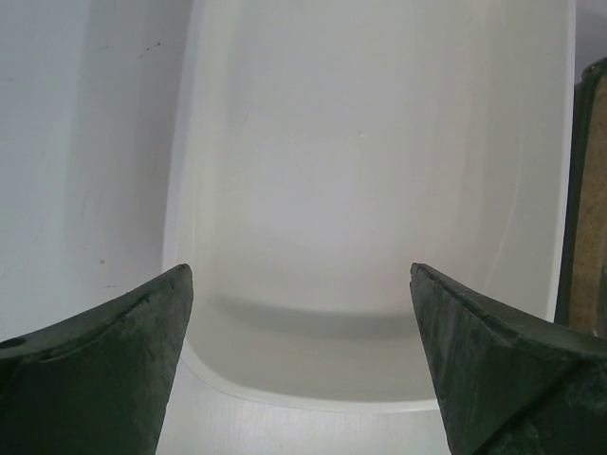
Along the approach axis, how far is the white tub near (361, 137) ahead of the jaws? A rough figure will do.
226 millimeters
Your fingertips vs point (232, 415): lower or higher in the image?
higher
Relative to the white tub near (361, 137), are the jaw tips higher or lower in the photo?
lower
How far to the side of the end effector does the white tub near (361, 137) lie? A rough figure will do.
59 millimeters right
